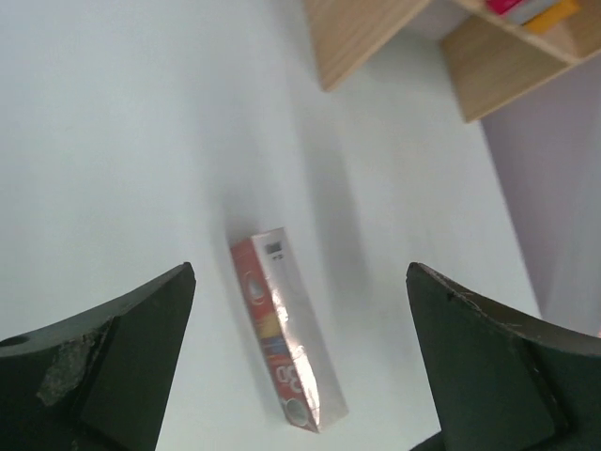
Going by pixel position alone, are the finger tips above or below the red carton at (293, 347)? Above.
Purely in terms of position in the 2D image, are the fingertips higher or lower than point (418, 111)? Lower.
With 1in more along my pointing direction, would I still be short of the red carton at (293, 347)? Yes.
